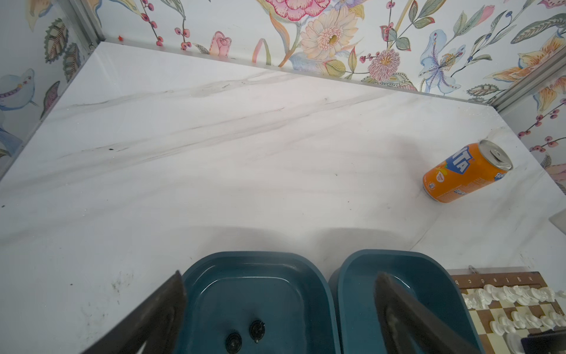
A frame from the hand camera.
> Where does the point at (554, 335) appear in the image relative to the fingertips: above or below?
below
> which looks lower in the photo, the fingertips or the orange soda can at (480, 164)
the fingertips
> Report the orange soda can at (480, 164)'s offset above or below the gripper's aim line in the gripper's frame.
down 0.042 meters
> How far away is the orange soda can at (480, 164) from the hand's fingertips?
0.388 meters
